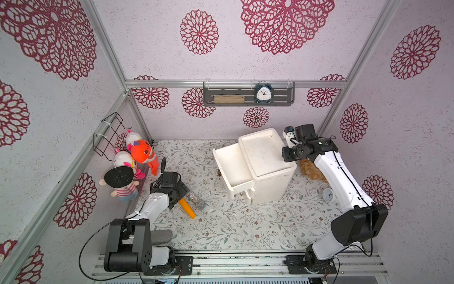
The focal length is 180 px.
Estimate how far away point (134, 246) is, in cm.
42.9
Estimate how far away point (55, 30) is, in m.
0.57
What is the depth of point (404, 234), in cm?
67.3
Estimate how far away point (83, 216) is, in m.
0.70
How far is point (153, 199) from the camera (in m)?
0.58
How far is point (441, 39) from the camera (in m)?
0.56
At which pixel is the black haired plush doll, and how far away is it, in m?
(120, 178), 0.777 m
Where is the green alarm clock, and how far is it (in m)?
(264, 93), 0.915 m
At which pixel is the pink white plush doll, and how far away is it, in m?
(125, 158), 0.874 m
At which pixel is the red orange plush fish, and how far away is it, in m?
(142, 152), 0.911 m
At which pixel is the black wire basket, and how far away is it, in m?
(105, 143), 0.773 m
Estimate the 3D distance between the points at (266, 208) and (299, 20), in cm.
87.6
